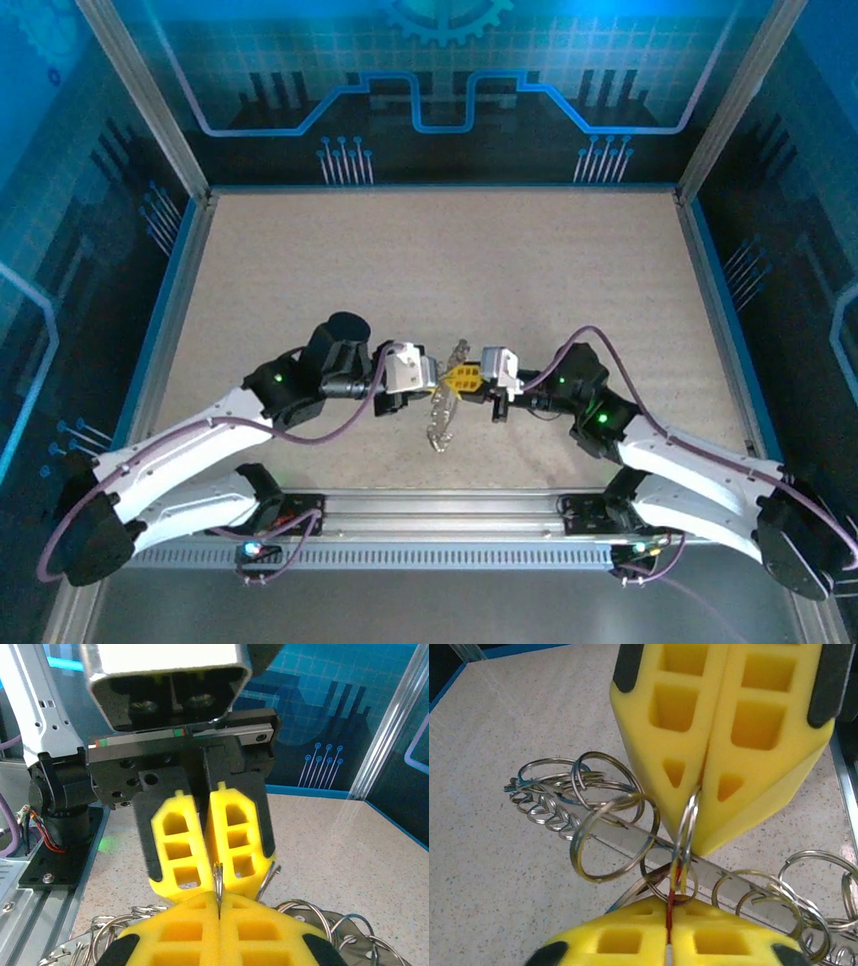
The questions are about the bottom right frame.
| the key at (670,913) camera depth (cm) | 7.6 |
